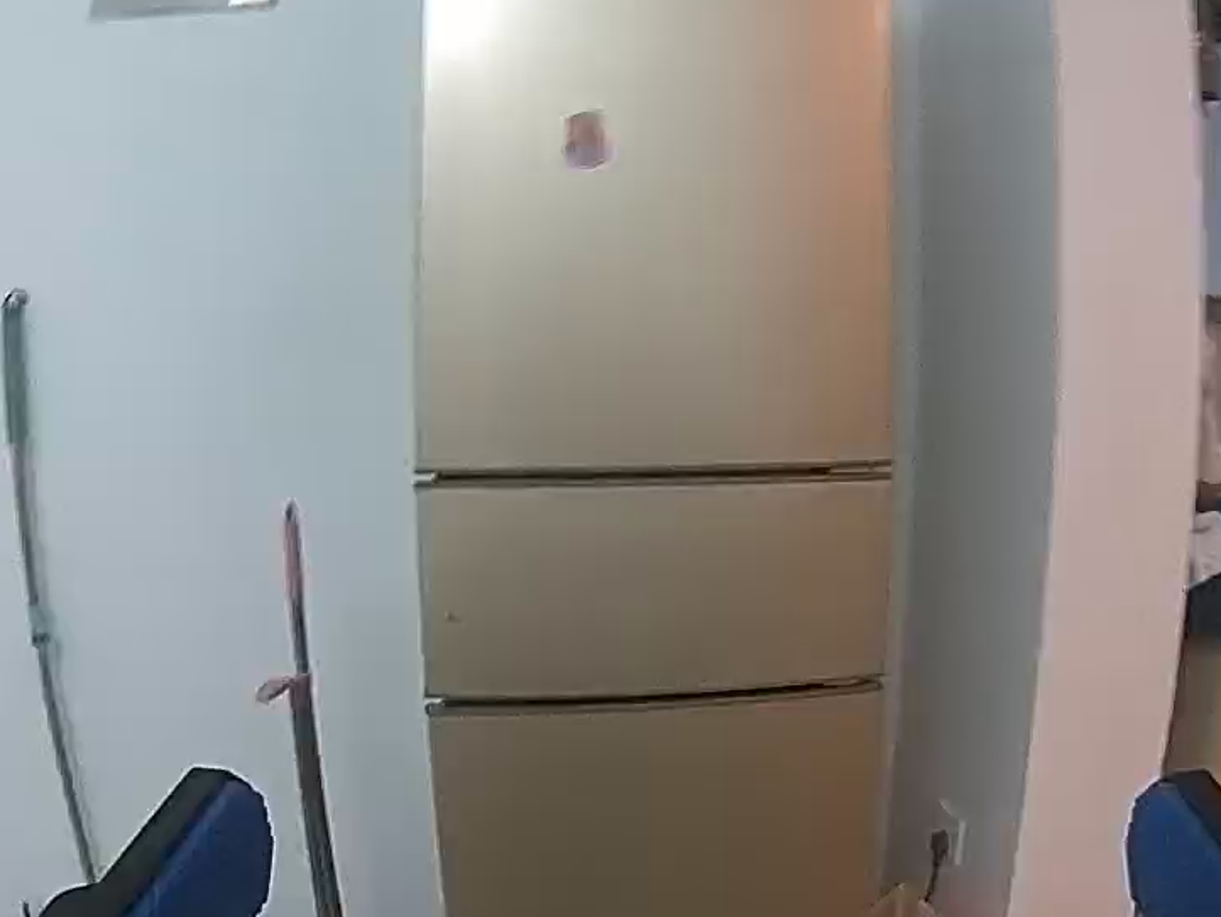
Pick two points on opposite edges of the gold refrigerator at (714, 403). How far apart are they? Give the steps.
True size: about 51.6 cm
Edges: (418, 403), (892, 403)
Size in the image = 892 - 418 = 474 px
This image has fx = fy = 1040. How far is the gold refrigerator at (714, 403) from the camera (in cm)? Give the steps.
Distance = focal length * true size / size in the image = 1040 * 51.6 / 474 = 113.2 cm
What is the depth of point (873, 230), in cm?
112.6
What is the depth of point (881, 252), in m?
1.131
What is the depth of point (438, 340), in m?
1.046
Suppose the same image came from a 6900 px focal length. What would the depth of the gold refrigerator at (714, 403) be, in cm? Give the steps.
Distance = focal length * true size / size in the image = 6900 * 51.6 / 474 = 751.1 cm
